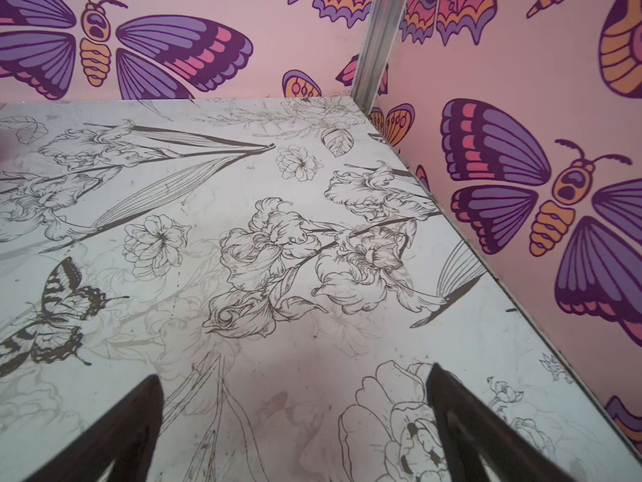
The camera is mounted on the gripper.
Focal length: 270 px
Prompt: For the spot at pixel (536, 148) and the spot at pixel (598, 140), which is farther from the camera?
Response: the spot at pixel (536, 148)

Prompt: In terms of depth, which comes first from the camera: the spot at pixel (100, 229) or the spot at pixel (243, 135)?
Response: the spot at pixel (100, 229)

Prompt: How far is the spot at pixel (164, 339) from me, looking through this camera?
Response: 181 mm

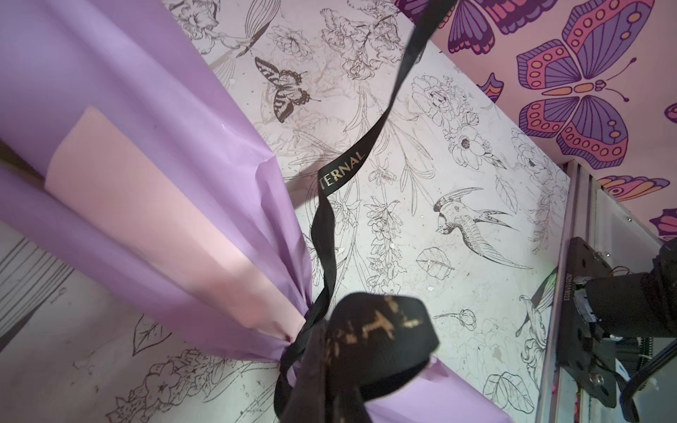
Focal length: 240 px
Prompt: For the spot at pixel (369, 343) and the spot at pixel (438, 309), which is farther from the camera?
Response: the spot at pixel (438, 309)

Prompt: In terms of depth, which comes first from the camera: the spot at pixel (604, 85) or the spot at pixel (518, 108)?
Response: the spot at pixel (604, 85)

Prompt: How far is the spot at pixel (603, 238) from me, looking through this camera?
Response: 397 mm

